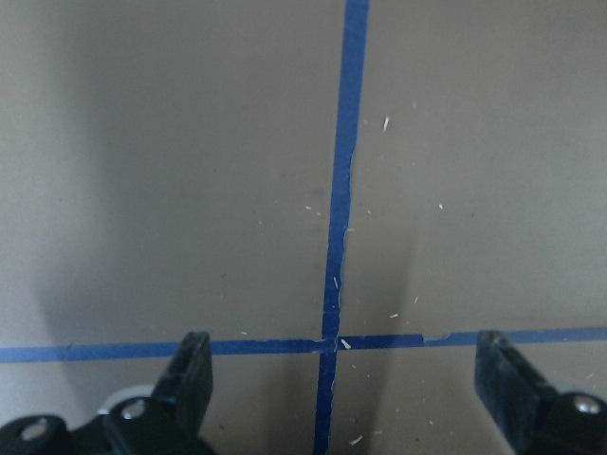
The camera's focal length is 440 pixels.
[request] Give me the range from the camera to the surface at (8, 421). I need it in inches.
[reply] 10.0
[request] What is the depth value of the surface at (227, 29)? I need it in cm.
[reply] 18.4
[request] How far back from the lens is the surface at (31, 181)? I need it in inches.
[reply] 7.9
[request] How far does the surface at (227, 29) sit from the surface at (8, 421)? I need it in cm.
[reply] 24.9
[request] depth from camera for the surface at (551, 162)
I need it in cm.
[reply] 22.3
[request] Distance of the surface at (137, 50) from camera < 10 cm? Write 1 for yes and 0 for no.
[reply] 0
